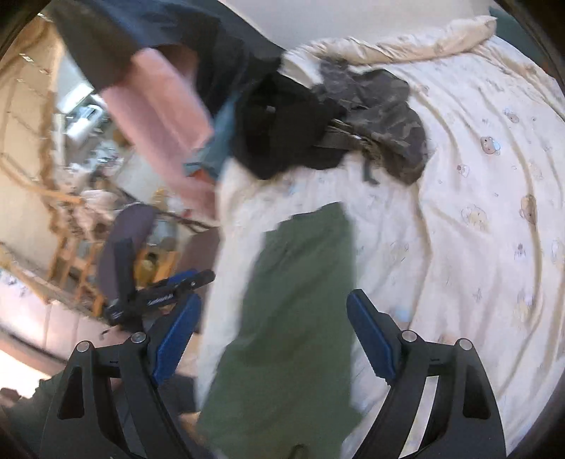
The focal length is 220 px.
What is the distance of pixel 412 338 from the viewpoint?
0.224ft

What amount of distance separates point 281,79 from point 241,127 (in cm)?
17.4

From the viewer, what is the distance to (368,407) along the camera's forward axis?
0.721 feet

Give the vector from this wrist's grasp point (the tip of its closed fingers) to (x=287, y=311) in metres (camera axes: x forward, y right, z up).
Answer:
(0.210, 0.022, -0.087)

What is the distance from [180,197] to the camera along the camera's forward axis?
2.987 feet

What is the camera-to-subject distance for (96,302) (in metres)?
1.37

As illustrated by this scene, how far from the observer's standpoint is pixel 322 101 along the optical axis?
47.1 cm

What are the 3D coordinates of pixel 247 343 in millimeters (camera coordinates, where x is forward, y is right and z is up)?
(350, -45, -190)

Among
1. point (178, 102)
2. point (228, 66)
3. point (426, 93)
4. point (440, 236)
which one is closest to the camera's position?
point (440, 236)

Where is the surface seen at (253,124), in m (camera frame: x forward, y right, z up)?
(0.479, -0.048, 0.273)

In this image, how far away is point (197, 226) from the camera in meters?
0.87

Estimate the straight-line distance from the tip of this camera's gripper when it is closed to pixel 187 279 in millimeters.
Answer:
187

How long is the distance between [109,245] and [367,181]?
35.66 inches

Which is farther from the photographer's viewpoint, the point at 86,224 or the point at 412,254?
the point at 86,224

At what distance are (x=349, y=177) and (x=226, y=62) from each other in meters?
0.73

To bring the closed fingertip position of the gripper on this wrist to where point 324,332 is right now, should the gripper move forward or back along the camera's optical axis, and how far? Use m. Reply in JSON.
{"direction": "forward", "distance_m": 0.165}

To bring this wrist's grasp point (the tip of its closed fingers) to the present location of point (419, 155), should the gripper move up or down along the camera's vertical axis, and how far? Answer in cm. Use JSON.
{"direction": "up", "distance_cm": 18.7}

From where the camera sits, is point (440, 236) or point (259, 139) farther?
point (259, 139)

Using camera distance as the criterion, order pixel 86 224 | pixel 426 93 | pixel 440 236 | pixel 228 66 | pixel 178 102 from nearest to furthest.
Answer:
pixel 440 236
pixel 426 93
pixel 178 102
pixel 228 66
pixel 86 224

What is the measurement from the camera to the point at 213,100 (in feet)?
2.51

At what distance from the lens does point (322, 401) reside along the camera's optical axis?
0.778ft

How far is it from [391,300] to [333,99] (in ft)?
1.86

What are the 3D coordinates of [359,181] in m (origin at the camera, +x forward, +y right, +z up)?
(0.428, 0.185, 0.117)

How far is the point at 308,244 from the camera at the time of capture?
0.38 metres

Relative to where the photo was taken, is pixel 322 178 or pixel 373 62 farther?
pixel 373 62

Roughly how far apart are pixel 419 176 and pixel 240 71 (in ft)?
2.61

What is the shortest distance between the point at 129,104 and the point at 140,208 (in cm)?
43.1
